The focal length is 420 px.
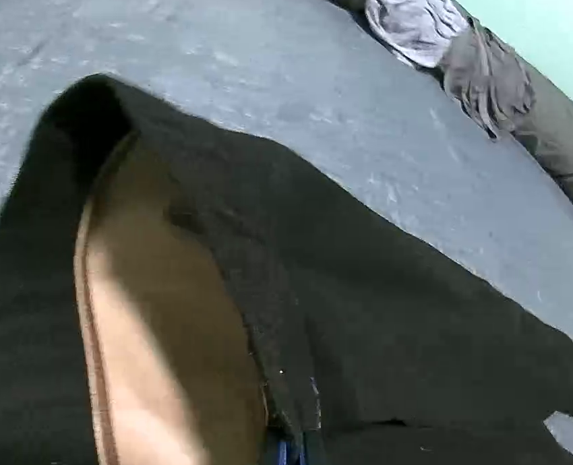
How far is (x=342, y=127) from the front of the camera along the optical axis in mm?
389

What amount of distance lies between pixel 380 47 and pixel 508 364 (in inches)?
23.56

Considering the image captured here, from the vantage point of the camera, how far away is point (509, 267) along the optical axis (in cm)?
45.2

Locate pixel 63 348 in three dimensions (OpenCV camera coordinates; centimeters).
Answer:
(-8.3, 3.9, 13.3)

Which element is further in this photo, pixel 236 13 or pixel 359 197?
pixel 236 13

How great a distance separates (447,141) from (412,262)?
0.390 meters

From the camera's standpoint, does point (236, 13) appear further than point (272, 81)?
Yes

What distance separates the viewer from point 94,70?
252 millimetres

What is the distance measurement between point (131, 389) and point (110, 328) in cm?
2.6

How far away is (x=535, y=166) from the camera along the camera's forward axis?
89.9cm

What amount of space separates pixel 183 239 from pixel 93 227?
1.59 inches

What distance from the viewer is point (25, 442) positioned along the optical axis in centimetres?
10.6

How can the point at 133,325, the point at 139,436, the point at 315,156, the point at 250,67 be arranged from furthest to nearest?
the point at 250,67 > the point at 315,156 > the point at 133,325 > the point at 139,436

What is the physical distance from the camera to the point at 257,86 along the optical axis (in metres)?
0.348

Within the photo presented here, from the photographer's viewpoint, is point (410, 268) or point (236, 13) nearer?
point (410, 268)

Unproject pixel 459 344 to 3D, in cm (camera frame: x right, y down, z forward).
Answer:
(11.7, 7.1, 25.3)

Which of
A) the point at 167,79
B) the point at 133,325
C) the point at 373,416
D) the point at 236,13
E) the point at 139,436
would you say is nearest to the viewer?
the point at 139,436

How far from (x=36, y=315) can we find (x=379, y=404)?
16.6 centimetres

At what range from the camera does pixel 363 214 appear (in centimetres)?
26.1

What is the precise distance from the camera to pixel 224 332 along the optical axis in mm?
159

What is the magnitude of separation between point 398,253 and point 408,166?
19.7cm

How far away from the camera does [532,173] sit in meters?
0.860

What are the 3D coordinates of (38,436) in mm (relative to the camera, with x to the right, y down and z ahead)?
(-86, 64, 109)
